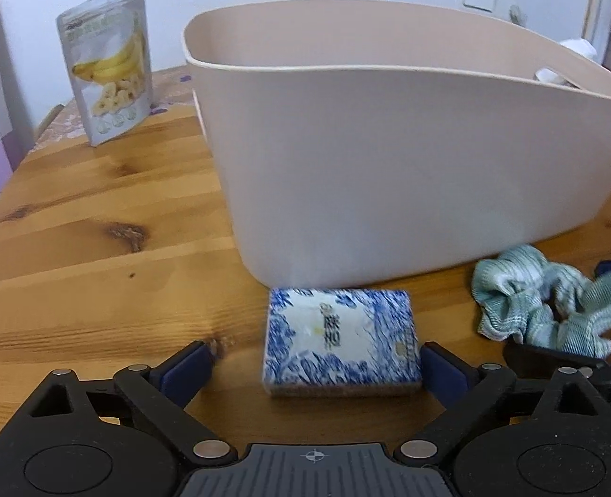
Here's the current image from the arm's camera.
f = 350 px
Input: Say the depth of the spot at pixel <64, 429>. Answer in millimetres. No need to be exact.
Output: 56
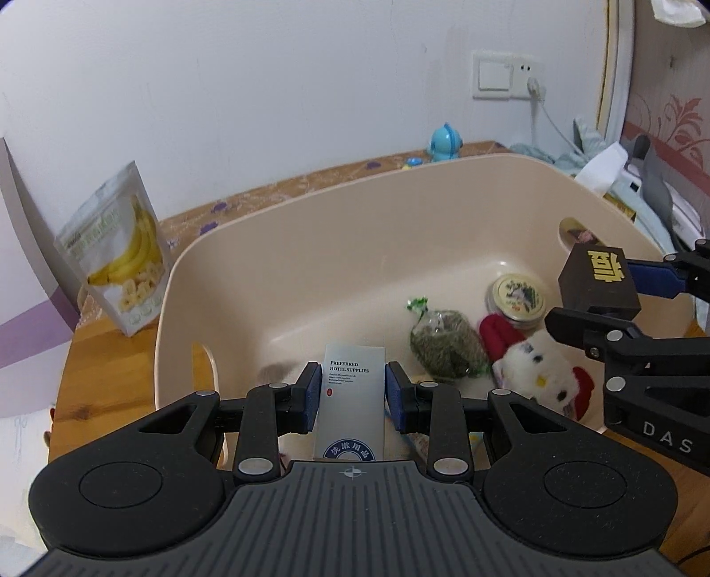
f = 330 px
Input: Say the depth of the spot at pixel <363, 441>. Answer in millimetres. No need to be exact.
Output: 125
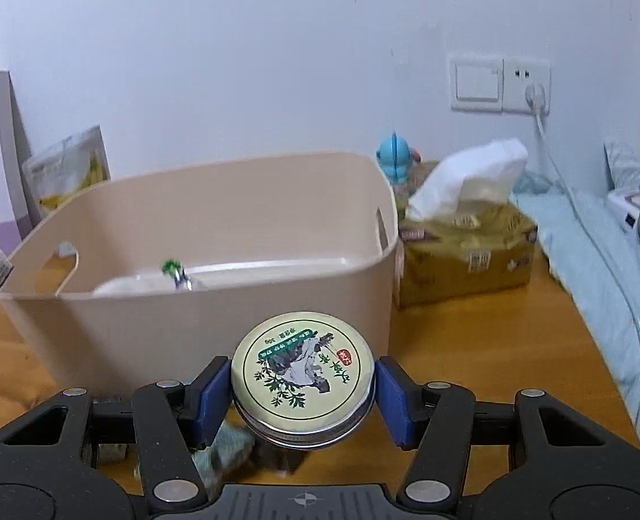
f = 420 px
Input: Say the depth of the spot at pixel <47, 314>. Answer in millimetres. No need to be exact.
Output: 233
